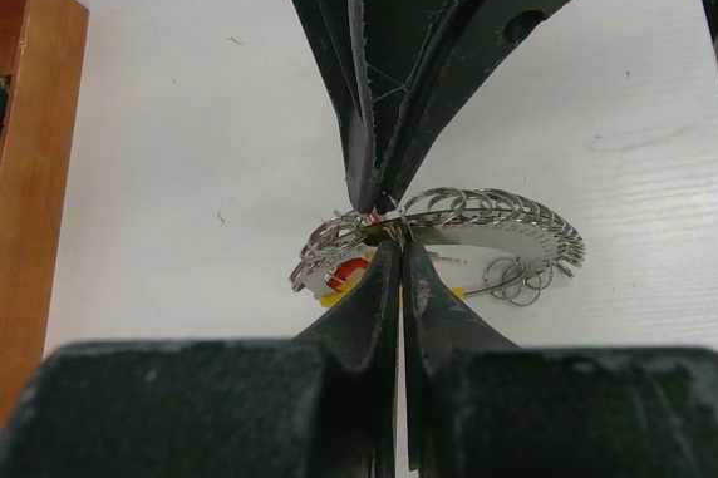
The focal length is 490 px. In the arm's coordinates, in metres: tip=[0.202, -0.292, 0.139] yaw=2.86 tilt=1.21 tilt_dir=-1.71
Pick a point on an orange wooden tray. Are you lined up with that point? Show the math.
Orange wooden tray: pixel (43, 24)
Where the gripper would land, going straight down: (483, 288)
Offset right in the image ≈ -0.329 m
Offset up in the image ≈ 0.211 m
Image right, in the arm's axes = (cos(yaw), sin(yaw)) = (cos(2.86), sin(2.86)) = (-0.961, 0.278)
Image up, in the arm's axes = (-sin(yaw), cos(yaw)) = (-0.278, -0.961)
Move = offset right · image right + offset up · image up = -0.329 · (-0.961, 0.278) + 0.211 · (-0.278, -0.961) = (0.258, -0.294) m
Target = tip + move = (0.202, -0.292) + (0.258, -0.294) = (0.460, -0.586) m
Distance to move = √(0.258² + (-0.294)²) = 0.391 m
Lined up (within 0.02 m)? 0.391 ≥ 0.02, so no
